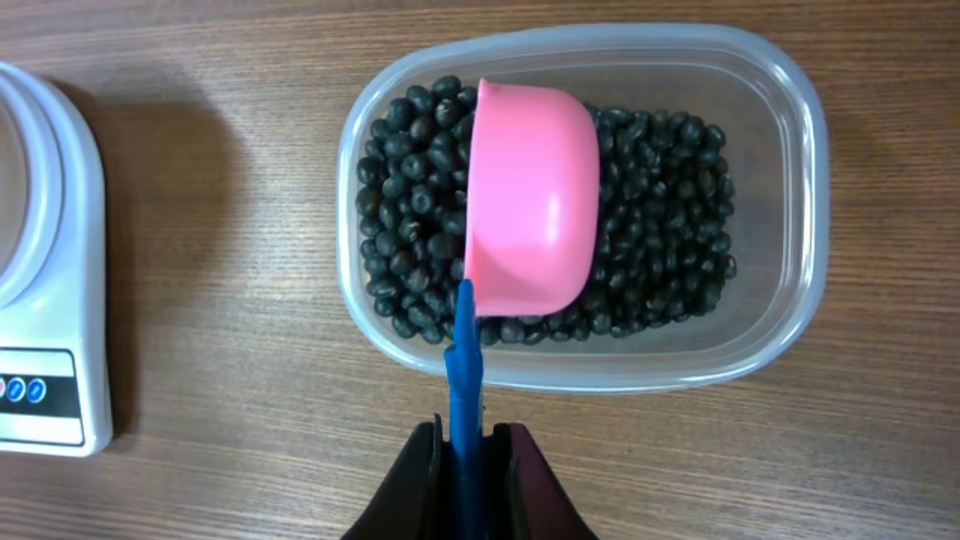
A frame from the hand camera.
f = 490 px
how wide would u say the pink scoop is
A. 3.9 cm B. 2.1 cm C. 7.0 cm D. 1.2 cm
A. 3.9 cm
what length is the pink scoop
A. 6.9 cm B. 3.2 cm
A. 6.9 cm
